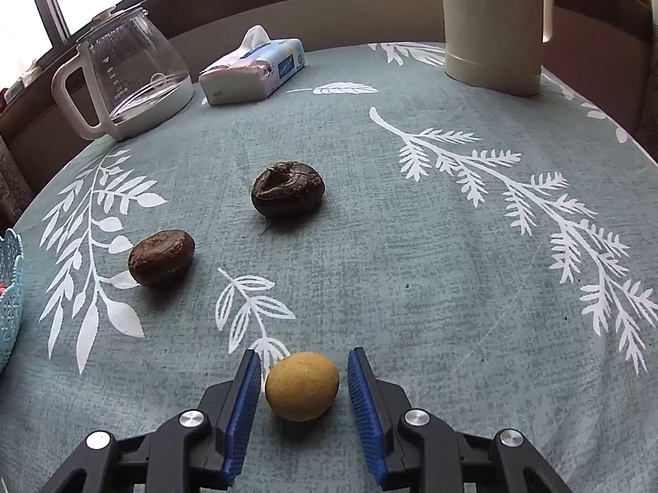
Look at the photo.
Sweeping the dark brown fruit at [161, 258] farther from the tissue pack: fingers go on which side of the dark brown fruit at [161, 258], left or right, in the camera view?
right
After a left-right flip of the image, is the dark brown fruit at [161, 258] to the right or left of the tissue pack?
right
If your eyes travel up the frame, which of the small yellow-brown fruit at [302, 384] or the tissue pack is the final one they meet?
the tissue pack
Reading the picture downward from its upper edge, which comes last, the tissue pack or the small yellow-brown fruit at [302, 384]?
the small yellow-brown fruit
